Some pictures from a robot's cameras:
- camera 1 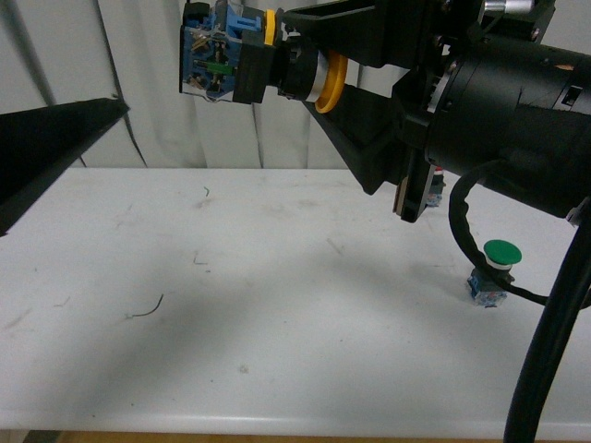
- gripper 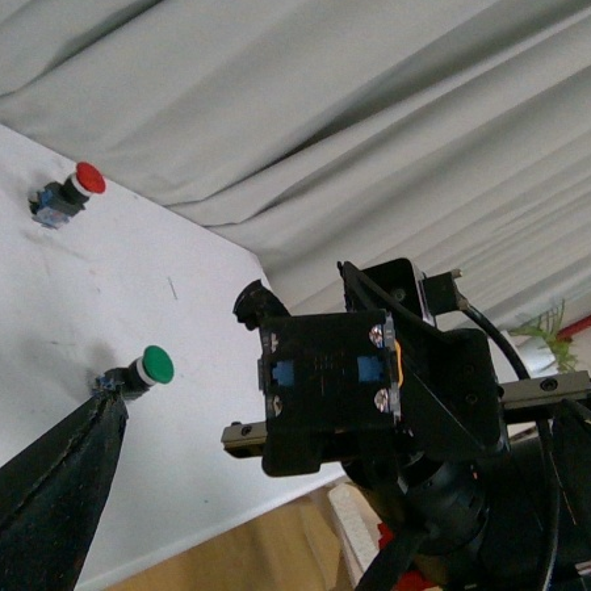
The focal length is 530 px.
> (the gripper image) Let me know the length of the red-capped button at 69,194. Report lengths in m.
About 0.081 meters.
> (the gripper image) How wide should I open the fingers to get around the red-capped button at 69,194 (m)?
About 0.038 meters.
